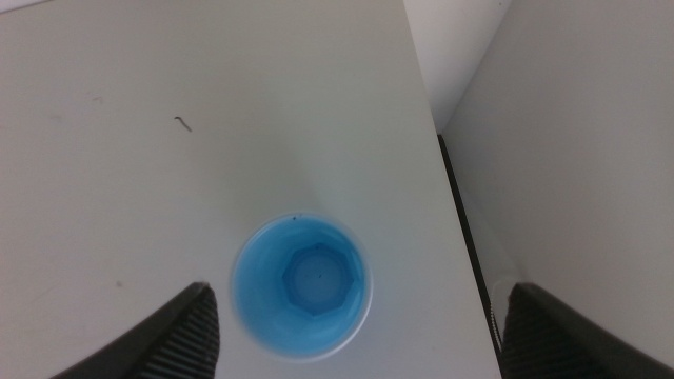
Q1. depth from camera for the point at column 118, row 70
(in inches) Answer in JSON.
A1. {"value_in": 13.9}

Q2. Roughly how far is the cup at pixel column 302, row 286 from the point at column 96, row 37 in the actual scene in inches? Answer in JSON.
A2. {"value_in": 9.5}

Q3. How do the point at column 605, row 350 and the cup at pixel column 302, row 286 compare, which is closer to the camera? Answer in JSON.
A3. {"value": "point at column 605, row 350"}

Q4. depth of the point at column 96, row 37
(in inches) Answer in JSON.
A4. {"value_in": 14.1}

